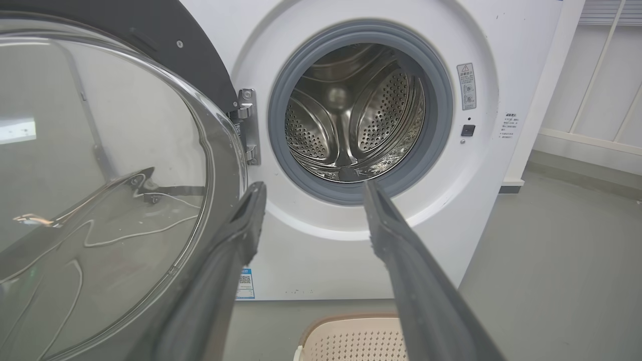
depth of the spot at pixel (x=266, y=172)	19 inches.
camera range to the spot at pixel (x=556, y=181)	52 inches.
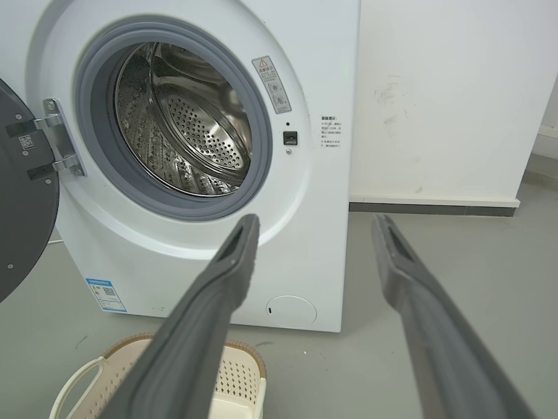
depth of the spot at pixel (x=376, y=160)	40 inches.
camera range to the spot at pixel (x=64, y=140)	21 inches.
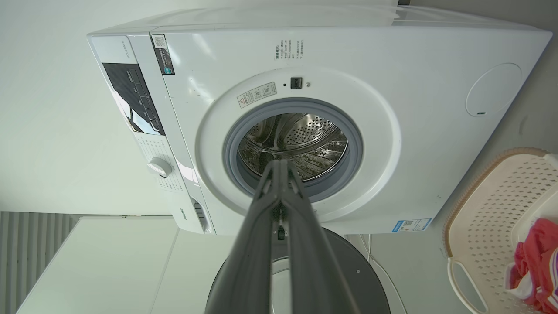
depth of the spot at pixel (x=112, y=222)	59 inches.
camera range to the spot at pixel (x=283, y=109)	18 inches.
